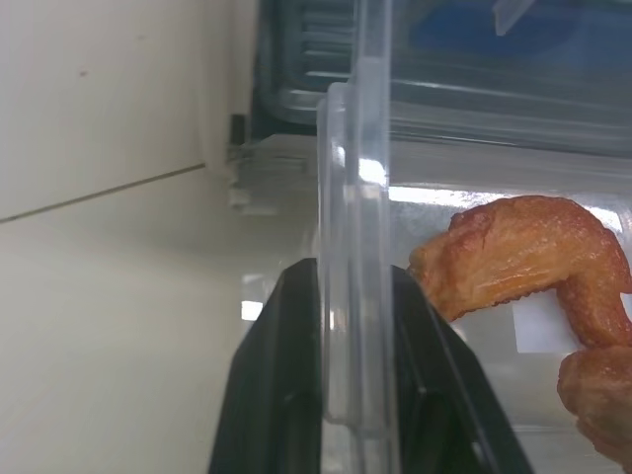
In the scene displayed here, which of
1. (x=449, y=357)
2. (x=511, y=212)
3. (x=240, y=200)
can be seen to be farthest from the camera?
(x=240, y=200)

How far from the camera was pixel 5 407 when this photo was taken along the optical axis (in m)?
0.141

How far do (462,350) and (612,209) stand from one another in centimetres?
14.3

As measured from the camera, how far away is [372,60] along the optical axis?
0.081 meters

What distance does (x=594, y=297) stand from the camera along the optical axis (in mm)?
130

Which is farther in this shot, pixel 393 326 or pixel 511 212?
pixel 511 212

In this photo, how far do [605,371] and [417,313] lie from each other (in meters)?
0.093

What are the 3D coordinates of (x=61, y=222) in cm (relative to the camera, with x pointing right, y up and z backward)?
(-11.4, 0.7, -17.2)

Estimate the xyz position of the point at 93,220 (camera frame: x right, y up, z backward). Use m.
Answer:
(-0.100, 0.008, -0.174)

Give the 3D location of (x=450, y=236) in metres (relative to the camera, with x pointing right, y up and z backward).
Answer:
(0.046, 0.001, -0.132)

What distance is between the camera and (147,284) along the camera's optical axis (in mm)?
166

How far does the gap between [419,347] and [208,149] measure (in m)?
0.154

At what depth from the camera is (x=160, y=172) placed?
0.185 meters

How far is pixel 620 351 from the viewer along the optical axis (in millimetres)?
124

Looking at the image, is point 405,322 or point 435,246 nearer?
point 405,322

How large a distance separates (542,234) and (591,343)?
4.5 cm

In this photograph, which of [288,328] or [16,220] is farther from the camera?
[16,220]

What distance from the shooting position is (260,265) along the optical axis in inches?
6.79

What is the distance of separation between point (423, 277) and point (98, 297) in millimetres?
131

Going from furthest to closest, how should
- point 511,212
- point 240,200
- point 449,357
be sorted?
point 240,200 > point 511,212 > point 449,357

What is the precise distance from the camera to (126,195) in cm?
18.0

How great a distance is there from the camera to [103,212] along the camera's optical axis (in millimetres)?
176

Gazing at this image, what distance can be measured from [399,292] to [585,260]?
0.092 meters
